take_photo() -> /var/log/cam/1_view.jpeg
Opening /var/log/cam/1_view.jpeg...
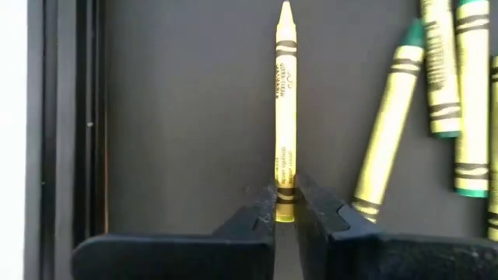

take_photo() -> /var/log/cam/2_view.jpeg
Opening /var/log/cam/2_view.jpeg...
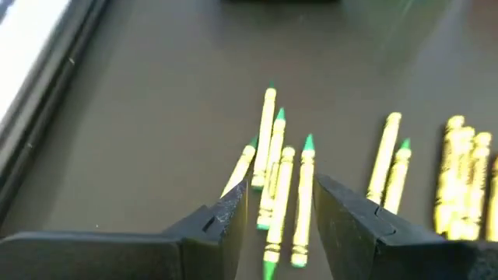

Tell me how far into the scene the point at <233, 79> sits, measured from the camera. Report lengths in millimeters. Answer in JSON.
{"value_mm": 214}
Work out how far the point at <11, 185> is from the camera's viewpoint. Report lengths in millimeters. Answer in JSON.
{"value_mm": 171}
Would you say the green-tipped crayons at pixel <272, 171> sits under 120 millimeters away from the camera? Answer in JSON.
{"value": false}
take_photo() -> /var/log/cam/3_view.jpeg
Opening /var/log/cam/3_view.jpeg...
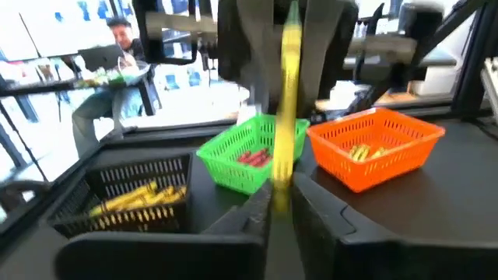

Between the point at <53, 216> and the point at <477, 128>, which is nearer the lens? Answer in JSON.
{"value": "point at <53, 216>"}
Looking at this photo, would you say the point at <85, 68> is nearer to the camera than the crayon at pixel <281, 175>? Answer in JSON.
{"value": false}
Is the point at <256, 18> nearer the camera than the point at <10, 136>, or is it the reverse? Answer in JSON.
{"value": "point at <256, 18>"}
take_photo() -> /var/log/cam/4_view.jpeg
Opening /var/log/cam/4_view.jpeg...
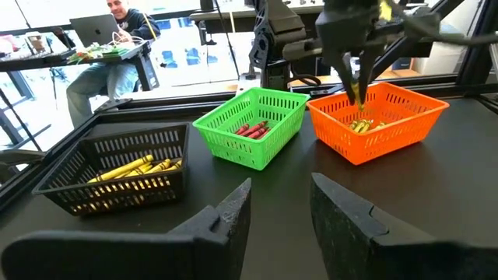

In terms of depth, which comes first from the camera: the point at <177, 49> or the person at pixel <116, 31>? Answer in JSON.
{"value": "person at pixel <116, 31>"}
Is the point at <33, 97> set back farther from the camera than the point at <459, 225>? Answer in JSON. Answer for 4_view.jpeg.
{"value": true}
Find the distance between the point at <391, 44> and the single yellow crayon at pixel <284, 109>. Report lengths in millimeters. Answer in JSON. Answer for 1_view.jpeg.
{"value_mm": 52}
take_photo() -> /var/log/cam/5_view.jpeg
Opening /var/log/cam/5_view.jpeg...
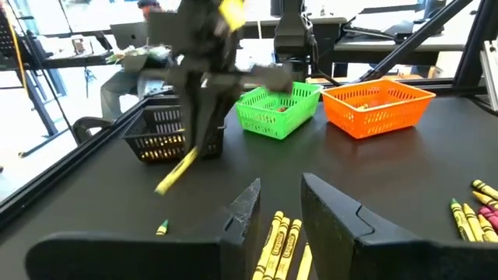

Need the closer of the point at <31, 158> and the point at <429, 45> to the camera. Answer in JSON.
{"value": "point at <429, 45>"}
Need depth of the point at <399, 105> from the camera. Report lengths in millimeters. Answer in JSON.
{"value_mm": 387}
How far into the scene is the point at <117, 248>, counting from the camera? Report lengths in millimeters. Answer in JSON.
{"value_mm": 36}
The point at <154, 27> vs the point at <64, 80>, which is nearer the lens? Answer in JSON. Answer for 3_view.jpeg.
{"value": "point at <154, 27>"}
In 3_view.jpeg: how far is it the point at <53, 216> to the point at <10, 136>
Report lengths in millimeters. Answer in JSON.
{"value_mm": 2839}
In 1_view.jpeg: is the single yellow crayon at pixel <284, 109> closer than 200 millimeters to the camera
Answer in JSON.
{"value": true}
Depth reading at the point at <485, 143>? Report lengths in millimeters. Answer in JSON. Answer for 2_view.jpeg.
{"value_mm": 192}
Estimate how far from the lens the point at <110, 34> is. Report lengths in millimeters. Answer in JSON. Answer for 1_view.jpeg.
{"value_mm": 106}
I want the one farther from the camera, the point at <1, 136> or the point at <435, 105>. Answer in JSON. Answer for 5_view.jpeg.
{"value": "point at <1, 136>"}
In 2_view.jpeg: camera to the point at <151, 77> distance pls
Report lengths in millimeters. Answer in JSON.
{"value_mm": 212}
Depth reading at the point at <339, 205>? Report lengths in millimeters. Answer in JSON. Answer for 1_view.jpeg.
{"value_mm": 72}
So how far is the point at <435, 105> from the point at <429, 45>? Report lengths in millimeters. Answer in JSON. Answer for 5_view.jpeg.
{"value_mm": 317}
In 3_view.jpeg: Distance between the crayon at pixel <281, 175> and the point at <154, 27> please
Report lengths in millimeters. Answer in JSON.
{"value_mm": 123}
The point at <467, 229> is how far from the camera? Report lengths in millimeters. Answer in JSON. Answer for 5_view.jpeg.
{"value_mm": 237}
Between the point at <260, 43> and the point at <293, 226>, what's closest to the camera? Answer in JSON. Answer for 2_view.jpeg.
{"value": "point at <293, 226>"}
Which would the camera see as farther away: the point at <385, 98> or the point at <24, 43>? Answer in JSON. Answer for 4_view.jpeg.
{"value": "point at <24, 43>"}
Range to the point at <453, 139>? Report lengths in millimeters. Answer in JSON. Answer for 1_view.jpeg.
{"value_mm": 103}
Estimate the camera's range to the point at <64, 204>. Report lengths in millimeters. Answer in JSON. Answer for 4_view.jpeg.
{"value_mm": 269}
